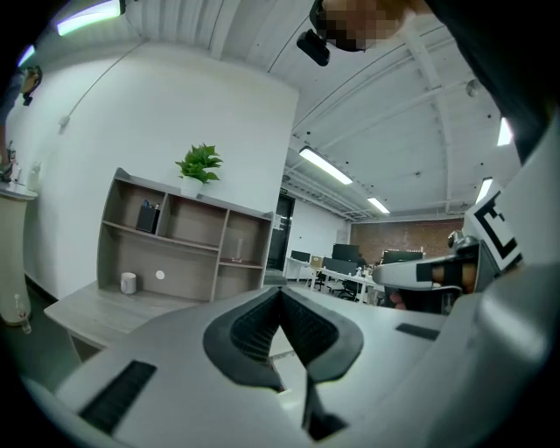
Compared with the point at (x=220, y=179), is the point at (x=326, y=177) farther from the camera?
yes
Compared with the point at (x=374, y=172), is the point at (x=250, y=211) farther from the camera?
no
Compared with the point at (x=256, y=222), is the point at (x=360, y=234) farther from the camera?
yes
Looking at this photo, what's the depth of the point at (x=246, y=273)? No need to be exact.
About 78 centimeters from the camera.
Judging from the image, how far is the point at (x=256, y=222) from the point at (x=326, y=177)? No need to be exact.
Estimated: 268 centimeters.
